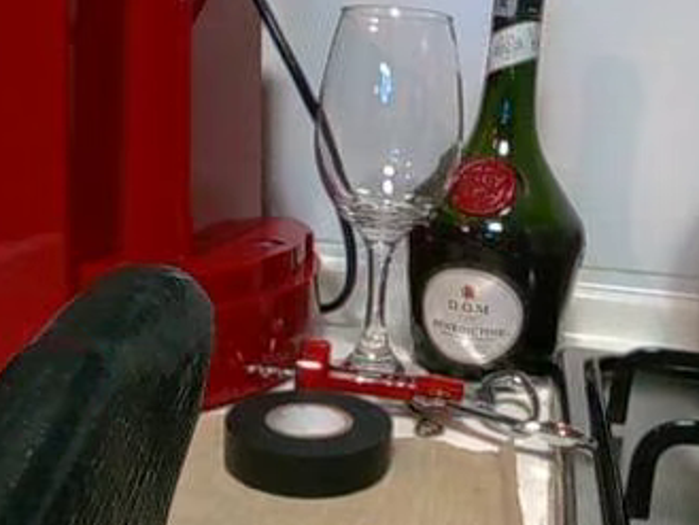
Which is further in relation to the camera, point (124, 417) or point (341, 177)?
point (341, 177)

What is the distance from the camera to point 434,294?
46.3 cm

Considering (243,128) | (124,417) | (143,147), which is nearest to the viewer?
(124,417)

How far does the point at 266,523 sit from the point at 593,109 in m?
0.348

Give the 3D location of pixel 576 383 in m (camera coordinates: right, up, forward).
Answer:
(0.122, -0.065, 0.456)

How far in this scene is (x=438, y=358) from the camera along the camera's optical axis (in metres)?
0.468

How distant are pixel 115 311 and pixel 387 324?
1.350 ft

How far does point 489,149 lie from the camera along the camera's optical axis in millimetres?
466

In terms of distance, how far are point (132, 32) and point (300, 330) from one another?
17.4 cm

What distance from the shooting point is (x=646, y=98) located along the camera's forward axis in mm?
529

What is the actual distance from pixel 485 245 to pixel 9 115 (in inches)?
9.35

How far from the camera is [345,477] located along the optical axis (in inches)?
13.37

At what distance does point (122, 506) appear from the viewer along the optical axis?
0.241 feet

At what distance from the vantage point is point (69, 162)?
1.300 feet

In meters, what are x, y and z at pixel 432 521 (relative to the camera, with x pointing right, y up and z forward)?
(0.031, -0.096, 0.320)

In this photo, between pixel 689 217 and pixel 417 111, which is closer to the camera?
pixel 417 111

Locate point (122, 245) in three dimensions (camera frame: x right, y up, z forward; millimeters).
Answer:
(-109, 8, 427)

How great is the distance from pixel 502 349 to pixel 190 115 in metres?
0.202

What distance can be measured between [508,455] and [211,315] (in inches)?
11.89

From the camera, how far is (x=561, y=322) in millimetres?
474

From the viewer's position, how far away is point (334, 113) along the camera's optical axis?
448 millimetres

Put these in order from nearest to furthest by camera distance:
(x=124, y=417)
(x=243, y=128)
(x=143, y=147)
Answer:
(x=124, y=417), (x=143, y=147), (x=243, y=128)

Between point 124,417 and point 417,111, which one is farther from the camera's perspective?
point 417,111
